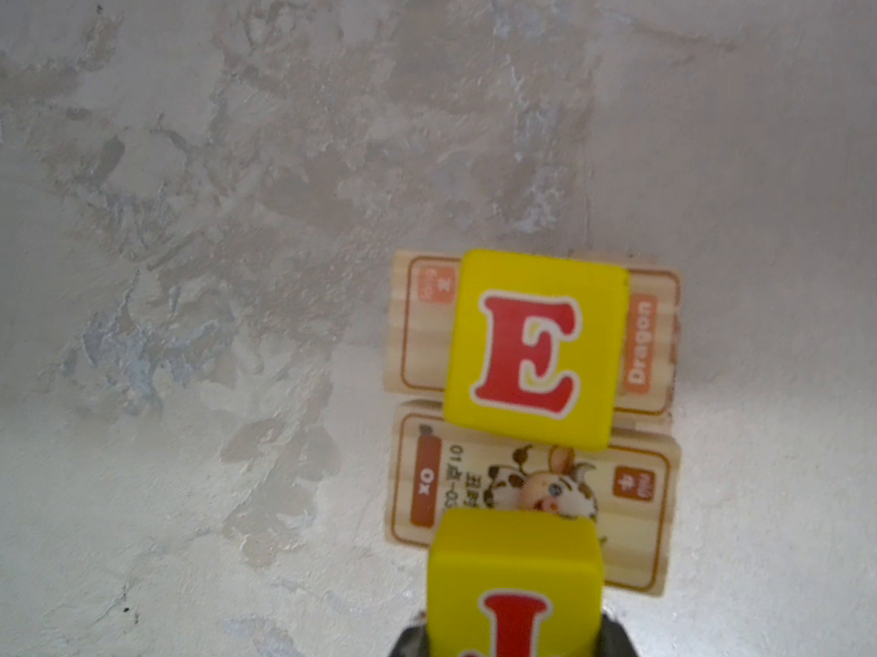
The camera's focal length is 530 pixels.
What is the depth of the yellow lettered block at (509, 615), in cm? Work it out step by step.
Actual size ≈ 2.9 cm
Edge pixels: (427, 610), (600, 621)
Size in the image = √((600 − 427)² + (621 − 610)²) = 173 px
Depth = focal length × actual size ÷ size in the image = 530 × 2.9 ÷ 173 = 8.9 cm
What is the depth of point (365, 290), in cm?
19.2
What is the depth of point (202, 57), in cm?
20.1
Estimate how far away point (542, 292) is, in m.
0.088
